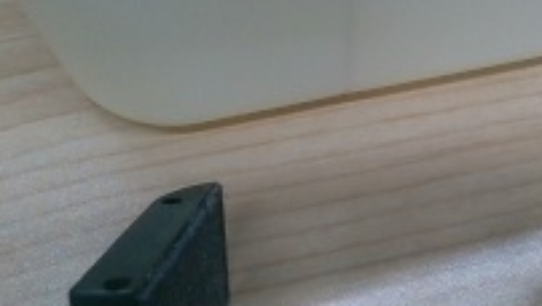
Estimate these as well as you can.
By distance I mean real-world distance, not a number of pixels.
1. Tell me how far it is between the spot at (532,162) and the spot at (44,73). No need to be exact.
Roughly 109 mm.
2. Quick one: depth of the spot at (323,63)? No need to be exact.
Roughly 112 mm.
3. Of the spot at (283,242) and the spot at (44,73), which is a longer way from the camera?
The spot at (44,73).
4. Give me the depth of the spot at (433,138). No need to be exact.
Roughly 121 mm.
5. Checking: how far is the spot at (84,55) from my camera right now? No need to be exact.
Roughly 105 mm.
